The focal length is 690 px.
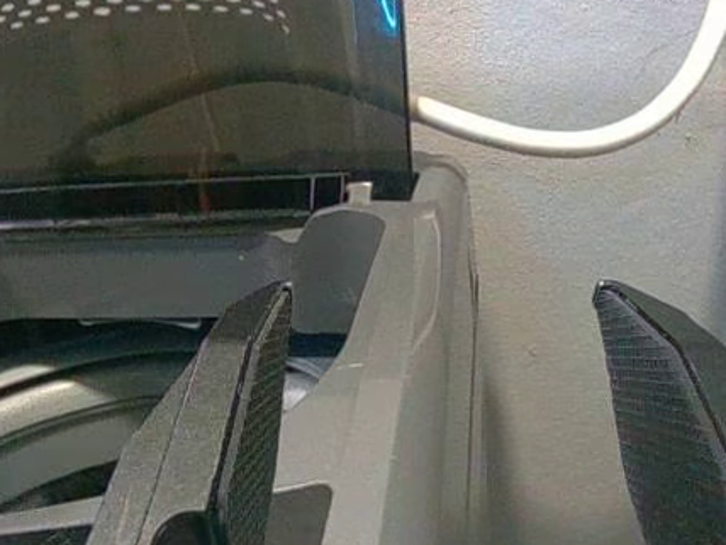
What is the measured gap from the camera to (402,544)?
0.607ft

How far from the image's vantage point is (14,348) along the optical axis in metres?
0.56

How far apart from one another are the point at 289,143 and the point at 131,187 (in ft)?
0.39

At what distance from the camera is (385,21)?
1.374 ft

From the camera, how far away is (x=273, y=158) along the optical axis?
47.1cm

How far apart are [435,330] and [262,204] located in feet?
0.72

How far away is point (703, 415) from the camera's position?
79mm

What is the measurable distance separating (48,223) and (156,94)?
12.6 centimetres

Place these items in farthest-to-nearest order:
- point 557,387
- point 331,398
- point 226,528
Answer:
point 557,387 → point 331,398 → point 226,528

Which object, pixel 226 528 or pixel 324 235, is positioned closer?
pixel 226 528

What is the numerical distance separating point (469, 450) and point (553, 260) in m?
0.39

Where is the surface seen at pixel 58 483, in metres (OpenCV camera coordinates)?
(-0.253, 0.173, 0.587)

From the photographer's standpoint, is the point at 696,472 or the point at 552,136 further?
the point at 552,136

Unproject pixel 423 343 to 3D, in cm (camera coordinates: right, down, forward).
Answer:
(2.3, 2.6, 26.3)

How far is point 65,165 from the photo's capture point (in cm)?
50.9

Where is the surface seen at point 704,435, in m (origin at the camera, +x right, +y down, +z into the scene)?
(0.038, 0.018, 0.078)

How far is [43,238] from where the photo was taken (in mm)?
499

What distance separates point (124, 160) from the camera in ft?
1.64

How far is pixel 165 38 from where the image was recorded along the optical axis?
461 millimetres

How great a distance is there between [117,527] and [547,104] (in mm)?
584

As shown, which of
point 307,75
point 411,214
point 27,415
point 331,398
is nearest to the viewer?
point 331,398

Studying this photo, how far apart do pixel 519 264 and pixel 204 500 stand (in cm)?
59.8

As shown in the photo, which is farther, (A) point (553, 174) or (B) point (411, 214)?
(A) point (553, 174)
